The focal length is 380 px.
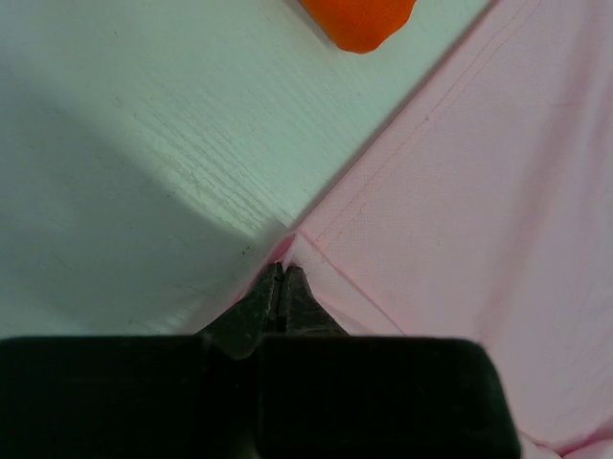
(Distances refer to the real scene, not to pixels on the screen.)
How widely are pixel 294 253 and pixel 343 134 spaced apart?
5.3cm

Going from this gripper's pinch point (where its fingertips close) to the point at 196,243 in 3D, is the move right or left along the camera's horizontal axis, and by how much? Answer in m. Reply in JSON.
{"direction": "left", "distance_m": 0.032}

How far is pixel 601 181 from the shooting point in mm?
256

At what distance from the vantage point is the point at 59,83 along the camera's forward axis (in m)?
0.107

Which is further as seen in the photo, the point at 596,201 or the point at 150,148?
the point at 596,201

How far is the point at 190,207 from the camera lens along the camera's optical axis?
13.4 centimetres

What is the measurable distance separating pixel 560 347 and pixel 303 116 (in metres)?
0.293

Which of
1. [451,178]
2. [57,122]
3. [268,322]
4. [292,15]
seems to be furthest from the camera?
[451,178]

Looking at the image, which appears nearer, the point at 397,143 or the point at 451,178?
the point at 397,143

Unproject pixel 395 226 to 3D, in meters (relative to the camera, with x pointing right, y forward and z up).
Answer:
(0.046, 0.181, 0.003)

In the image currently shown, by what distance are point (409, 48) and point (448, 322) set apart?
0.503 feet

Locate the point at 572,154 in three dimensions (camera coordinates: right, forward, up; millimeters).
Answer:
(170, 232, 49)

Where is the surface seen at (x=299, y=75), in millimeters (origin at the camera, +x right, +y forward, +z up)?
(0, 139, 59)

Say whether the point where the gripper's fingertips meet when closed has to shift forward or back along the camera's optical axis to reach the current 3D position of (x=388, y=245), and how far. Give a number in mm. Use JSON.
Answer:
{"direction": "forward", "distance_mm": 33}

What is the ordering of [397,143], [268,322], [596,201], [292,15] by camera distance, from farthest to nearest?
[596,201] → [397,143] → [292,15] → [268,322]

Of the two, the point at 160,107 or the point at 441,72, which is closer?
the point at 160,107

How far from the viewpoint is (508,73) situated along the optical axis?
187mm

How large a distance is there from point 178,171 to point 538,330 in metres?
0.278

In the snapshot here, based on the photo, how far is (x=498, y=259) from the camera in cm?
22.6

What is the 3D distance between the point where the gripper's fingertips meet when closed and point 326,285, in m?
0.031

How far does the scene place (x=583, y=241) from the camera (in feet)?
0.875

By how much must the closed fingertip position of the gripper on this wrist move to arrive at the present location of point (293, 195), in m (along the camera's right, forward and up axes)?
(0.003, 0.002, 0.032)

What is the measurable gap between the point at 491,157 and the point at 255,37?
0.457 ft

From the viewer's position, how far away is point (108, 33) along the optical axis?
109mm

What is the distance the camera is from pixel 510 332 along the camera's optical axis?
25.8 centimetres

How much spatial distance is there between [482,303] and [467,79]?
0.134 meters

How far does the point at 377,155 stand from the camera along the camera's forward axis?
6.48 inches
